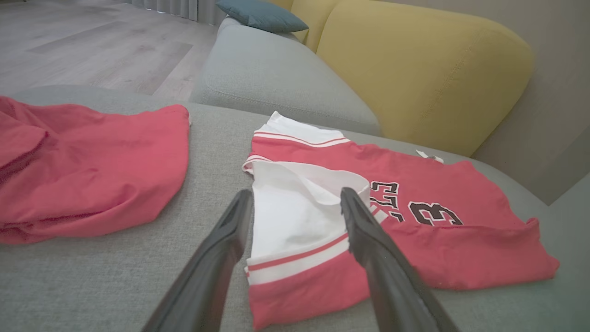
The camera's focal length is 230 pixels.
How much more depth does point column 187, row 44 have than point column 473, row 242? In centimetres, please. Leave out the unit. 171.0
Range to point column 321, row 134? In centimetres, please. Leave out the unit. 38.6
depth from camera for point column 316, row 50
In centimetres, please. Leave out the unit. 148.1
